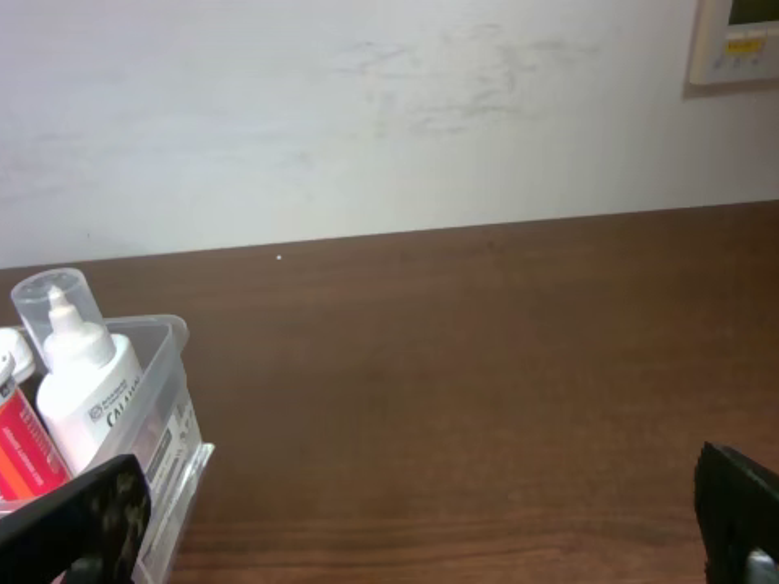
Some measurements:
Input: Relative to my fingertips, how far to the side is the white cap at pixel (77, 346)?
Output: Close to 0.150 meters to the left.
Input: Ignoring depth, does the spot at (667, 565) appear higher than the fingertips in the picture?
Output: No.
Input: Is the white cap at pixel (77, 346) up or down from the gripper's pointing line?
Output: In the gripper's own frame, the vertical direction toward the white cap at pixel (77, 346) is down.
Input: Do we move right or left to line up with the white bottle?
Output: Should be left.
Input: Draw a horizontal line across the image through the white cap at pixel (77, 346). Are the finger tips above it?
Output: No.
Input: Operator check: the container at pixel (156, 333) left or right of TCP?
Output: The answer is left.
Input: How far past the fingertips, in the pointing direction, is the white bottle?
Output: Looks like 0.130 meters.
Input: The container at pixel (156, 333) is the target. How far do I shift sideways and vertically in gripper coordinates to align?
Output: Move 0.135 meters to the left and 0.070 meters down.
